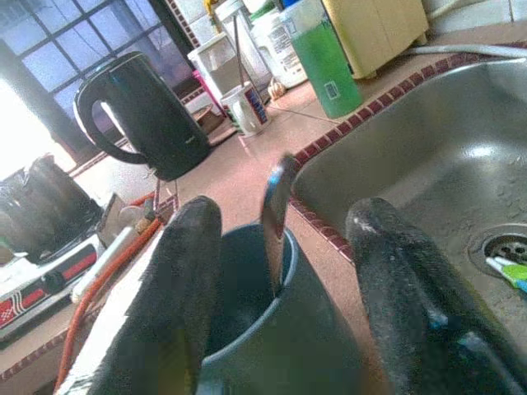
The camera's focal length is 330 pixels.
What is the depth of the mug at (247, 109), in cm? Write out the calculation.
Physical span ≈ 6.6 cm
Edges: (233, 118), (260, 101)
Span in the image = √((260 - 233)² + (118 - 101)²) = 32 px
Depth = focal length × physical span / span in the image = 330 × 6.6 / 32 = 68.1 cm
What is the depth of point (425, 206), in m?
0.489
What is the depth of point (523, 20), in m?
0.444
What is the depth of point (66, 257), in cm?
75.4
